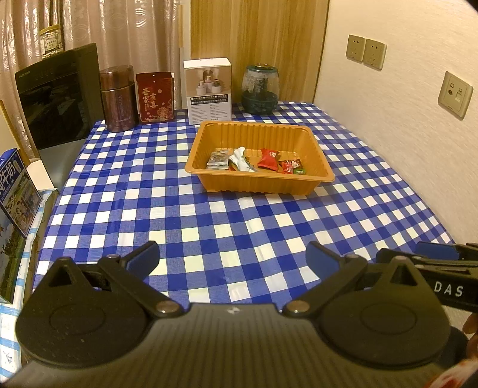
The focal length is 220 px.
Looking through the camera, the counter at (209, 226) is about 37.2 centimetres away.
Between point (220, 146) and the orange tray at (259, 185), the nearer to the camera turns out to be the orange tray at (259, 185).
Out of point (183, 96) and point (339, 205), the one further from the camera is point (183, 96).
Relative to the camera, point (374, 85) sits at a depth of 52.7 centimetres.
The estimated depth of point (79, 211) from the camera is 36.5 centimetres.
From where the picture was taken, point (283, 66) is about 73.1 centimetres away.
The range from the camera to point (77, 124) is 72.4 centimetres.
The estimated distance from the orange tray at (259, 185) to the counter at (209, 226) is 12.3 centimetres.
